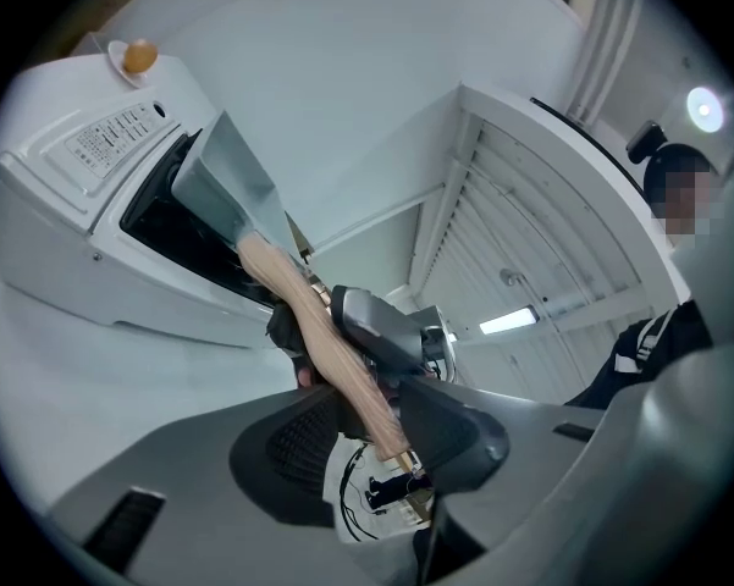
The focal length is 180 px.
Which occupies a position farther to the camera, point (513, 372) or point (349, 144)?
point (513, 372)

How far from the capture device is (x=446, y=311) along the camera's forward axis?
14.554ft

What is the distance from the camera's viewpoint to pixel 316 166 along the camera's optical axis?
3.603 feet

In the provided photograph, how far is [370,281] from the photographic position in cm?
381.6

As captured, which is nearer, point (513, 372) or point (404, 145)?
point (404, 145)

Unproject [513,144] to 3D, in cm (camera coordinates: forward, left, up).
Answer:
(101.5, -122.1, 123.8)

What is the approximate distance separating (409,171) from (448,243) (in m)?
1.683

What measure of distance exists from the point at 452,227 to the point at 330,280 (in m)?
2.089

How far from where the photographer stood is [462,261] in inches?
108.42

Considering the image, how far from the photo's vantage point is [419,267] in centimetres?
397.5

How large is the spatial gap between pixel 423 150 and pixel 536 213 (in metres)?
1.167

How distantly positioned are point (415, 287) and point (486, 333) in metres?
2.528

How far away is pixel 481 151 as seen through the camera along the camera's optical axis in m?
1.345

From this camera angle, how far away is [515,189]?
1.266 m

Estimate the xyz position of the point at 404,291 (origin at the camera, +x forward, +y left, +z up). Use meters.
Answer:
(4.664, -0.972, 0.045)

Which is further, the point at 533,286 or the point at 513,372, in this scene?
the point at 513,372

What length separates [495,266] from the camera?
2087 millimetres

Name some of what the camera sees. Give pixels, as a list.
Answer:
- wooden handle (310, 330)
